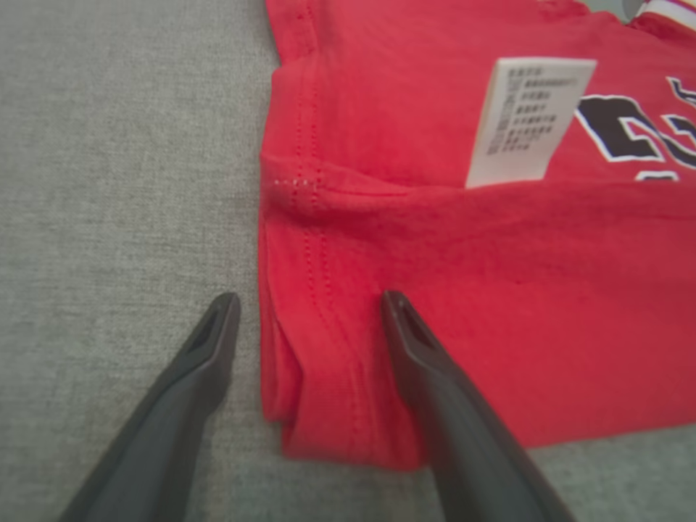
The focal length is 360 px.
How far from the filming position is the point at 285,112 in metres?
0.120

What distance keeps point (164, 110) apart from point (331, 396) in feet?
0.382

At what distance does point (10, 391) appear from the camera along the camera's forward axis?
0.072 metres

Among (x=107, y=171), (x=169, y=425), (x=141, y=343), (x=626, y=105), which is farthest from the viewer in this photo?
(x=626, y=105)

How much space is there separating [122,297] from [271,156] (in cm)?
5.7

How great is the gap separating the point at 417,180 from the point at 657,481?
10.9 centimetres

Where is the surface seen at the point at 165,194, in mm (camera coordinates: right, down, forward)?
(-57, -21, 107)

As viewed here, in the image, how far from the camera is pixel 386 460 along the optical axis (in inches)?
3.21

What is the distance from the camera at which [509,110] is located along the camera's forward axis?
9.0 centimetres

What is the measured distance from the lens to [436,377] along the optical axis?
0.246 feet

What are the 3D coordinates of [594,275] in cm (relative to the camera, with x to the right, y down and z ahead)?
(7.6, 0.4, 11.5)

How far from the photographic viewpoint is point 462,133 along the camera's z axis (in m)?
0.143

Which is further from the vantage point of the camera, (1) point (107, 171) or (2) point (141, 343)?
(1) point (107, 171)

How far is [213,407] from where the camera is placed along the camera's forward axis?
0.251ft

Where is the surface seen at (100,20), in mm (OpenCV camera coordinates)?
(-114, -112, 154)

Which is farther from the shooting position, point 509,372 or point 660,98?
point 660,98

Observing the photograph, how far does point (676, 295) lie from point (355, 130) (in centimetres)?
11.7

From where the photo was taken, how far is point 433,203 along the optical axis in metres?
0.104

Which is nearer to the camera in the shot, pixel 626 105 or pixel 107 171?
pixel 107 171

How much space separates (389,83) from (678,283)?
124 millimetres

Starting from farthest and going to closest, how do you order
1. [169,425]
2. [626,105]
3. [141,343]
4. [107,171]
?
[626,105] → [107,171] → [141,343] → [169,425]

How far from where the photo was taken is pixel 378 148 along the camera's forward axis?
12.3 cm

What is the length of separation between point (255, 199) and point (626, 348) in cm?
12.0
